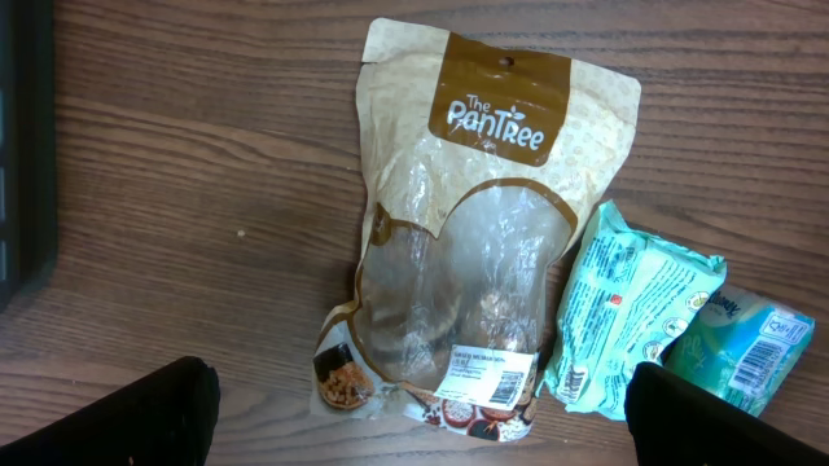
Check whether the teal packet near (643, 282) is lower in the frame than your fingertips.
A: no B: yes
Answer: A
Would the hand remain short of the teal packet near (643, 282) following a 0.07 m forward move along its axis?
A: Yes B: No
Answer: A
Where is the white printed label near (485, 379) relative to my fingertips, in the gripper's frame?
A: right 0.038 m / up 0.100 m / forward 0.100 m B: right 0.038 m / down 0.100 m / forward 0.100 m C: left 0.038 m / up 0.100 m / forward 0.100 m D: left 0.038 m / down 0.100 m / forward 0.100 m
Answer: B
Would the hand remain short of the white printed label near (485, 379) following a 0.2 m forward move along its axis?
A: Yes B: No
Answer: B
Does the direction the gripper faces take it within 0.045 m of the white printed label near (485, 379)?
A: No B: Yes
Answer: A
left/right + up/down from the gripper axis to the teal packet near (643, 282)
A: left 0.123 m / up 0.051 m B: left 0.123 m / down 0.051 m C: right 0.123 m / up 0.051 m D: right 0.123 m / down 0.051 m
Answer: D
